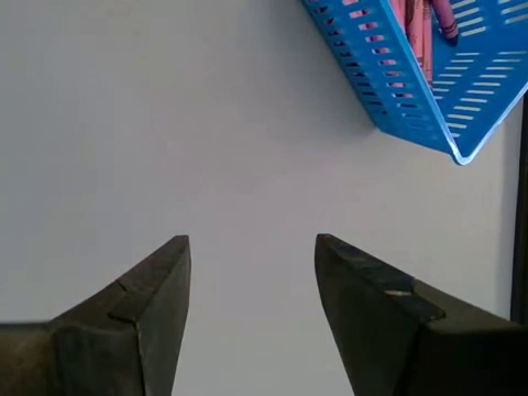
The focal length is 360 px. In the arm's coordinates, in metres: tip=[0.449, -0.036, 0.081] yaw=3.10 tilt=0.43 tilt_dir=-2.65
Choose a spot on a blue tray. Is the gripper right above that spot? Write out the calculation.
Blue tray: at (440, 76)
Going straight down, the gripper lands at: (180, 210)
Offset right in the image: about 0.179 m
Offset up in the image: about 0.080 m
Image right, in the arm's axes = (cos(yaw), sin(yaw)) = (cos(3.10), sin(3.10)) = (-0.999, 0.042)
Image up, in the arm's axes = (-sin(yaw), cos(yaw)) = (-0.042, -0.999)
Move = offset right * image right + offset up * image up = 0.179 * (-0.999, 0.042) + 0.080 * (-0.042, -0.999) = (-0.182, -0.072) m
Goal = tip + move = (0.449, -0.036) + (-0.182, -0.072) = (0.267, -0.108) m
Length of the move = sqrt((-0.182)^2 + (-0.072)^2) = 0.196 m
Lined up (within 0.02 m)? 0.196 >= 0.02, so no
